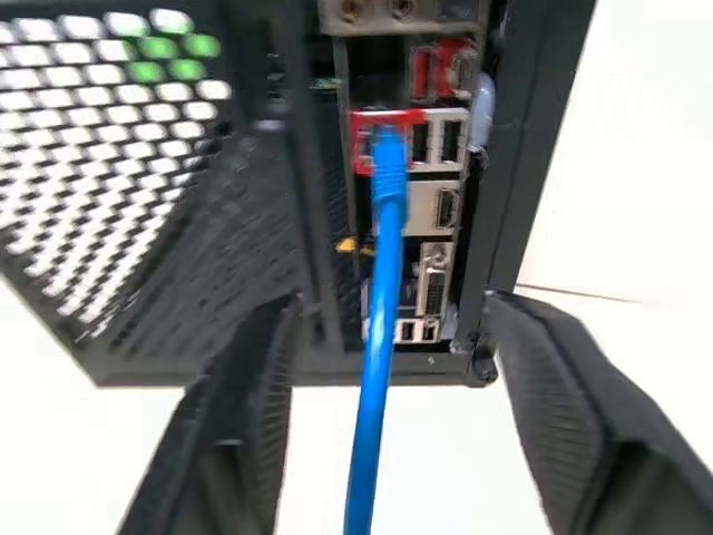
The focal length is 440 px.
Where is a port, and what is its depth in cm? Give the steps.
Location: (451, 127)
Edge pixels: (449, 161), (453, 120)
Span in pixels = sqrt((453 - 449)**2 + (161 - 120)**2) = 41 px
Physical span ~ 1.3 cm
Distance from the camera = focal length * physical span / span in pixels = 440 * 1.3 / 41 = 14.0 cm
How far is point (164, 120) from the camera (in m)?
0.13
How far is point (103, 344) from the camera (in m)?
0.20
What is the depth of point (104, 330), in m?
0.19
